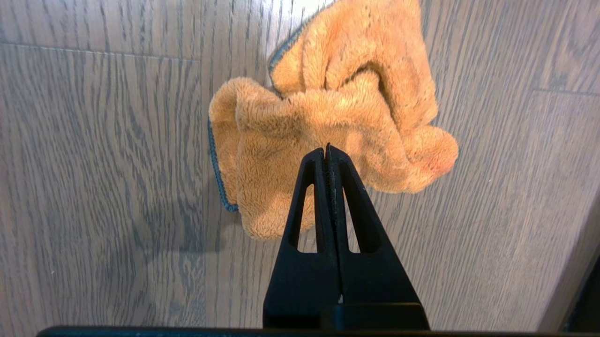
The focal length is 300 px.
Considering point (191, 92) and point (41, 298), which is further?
point (41, 298)

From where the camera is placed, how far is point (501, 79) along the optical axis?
224 mm

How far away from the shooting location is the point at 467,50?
0.711ft

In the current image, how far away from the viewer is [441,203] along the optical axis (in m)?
0.257

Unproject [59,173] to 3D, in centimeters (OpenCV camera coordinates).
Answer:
(-18.3, 0.6, 23.0)

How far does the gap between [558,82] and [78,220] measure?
39.9 cm

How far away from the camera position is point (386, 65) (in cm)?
18.8

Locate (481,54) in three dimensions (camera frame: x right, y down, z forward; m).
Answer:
(0.136, -0.083, 0.218)

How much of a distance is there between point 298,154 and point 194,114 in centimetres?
8.8

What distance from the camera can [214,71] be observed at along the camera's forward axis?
0.716 ft

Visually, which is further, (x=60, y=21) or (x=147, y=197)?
(x=147, y=197)

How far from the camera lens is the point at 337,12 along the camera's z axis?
0.625 ft

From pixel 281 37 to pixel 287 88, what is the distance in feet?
0.124

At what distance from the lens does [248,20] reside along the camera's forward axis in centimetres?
21.0

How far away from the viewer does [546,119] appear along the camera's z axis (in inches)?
9.34

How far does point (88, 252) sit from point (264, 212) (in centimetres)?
16.6

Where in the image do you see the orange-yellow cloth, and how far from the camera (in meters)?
(327, 116), 0.176 meters
